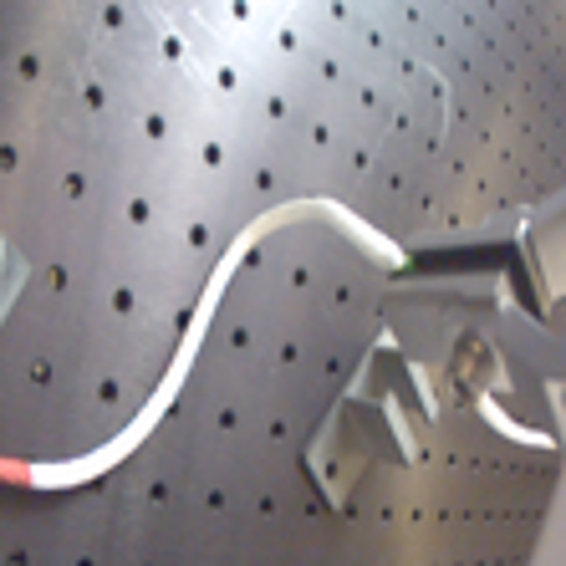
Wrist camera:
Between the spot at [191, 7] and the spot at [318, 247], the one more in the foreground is the spot at [191, 7].
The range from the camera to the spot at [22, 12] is 6.3 in.
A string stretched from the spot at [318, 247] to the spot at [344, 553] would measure 4.3 in.
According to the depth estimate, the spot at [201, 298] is 7.7 in from the camera.
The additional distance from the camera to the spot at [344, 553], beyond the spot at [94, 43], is 2.7 in.
